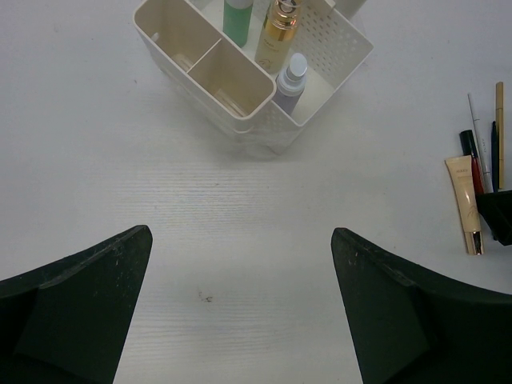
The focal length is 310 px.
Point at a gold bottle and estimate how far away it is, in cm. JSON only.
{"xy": [278, 36], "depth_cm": 32.1}
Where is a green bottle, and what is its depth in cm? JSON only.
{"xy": [238, 19], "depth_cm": 33.7}
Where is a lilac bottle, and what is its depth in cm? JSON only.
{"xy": [292, 80], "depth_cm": 29.3}
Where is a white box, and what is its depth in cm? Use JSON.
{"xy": [233, 67], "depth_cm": 27.4}
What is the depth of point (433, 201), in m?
0.398
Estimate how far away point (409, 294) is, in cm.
7.7
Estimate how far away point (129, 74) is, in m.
0.373
